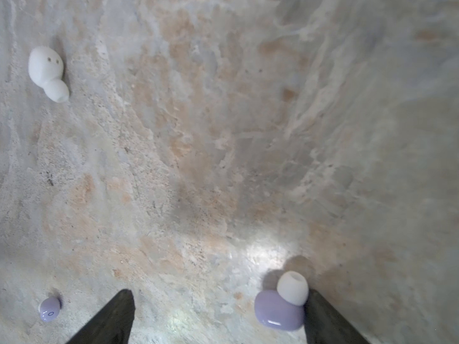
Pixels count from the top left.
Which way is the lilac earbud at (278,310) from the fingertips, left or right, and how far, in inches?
right 1.2 inches
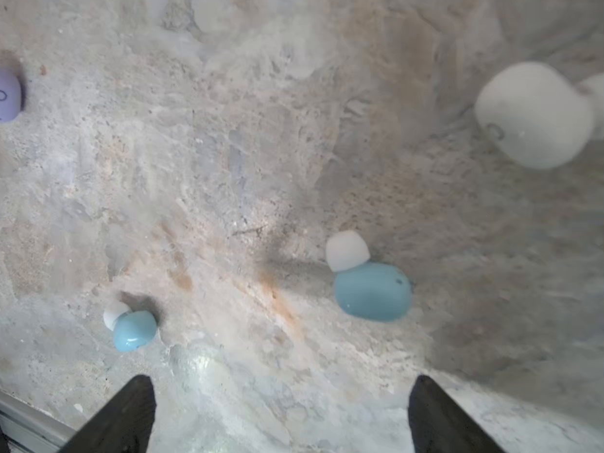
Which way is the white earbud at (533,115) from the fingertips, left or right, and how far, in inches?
right 2.0 inches
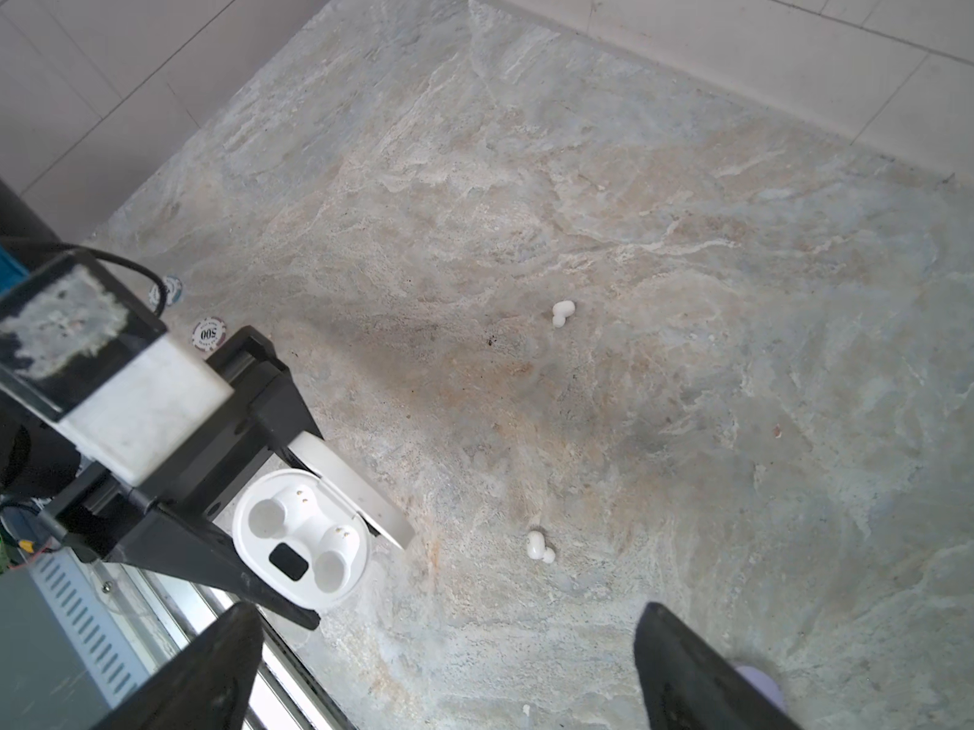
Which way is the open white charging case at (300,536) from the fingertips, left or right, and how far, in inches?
left 2.1 inches
